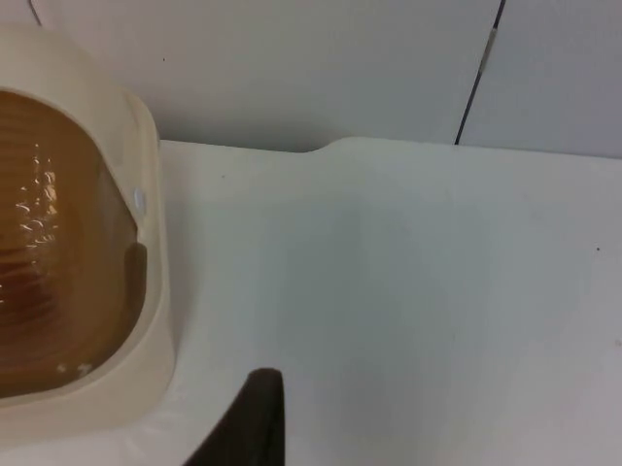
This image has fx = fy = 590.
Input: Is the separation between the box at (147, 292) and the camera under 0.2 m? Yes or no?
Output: no
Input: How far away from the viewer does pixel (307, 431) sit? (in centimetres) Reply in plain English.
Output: Pixel (307, 431) lies at roughly 46.1 cm from the camera.
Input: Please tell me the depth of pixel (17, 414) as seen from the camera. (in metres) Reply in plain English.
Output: Measured from the camera, pixel (17, 414) is 0.349 m away.
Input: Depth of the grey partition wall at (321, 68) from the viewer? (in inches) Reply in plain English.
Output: The camera is separated from the grey partition wall at (321, 68) by 21.4 in.
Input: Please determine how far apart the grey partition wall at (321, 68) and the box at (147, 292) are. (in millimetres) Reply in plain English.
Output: A string stretched from the grey partition wall at (321, 68) to the box at (147, 292) would measure 280 mm.
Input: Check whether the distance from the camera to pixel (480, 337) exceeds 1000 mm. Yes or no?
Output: no
